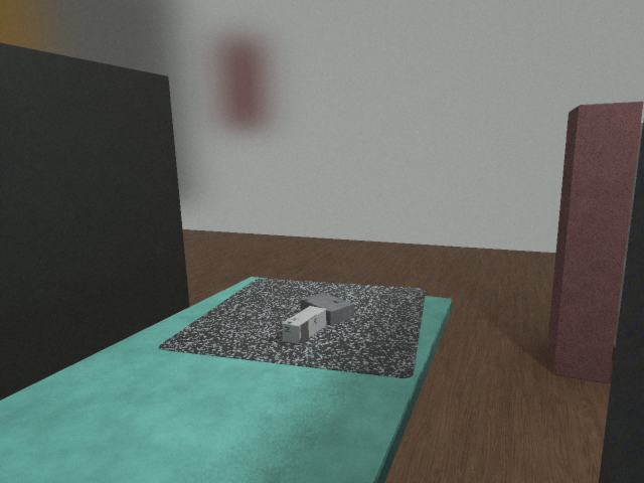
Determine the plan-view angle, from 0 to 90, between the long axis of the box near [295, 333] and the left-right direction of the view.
~60°
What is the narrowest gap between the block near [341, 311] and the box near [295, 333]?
~6mm
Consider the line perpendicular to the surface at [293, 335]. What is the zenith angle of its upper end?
~90°
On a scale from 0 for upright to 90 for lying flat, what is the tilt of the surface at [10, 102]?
~0°
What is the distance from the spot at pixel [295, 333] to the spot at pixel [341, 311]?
~120mm
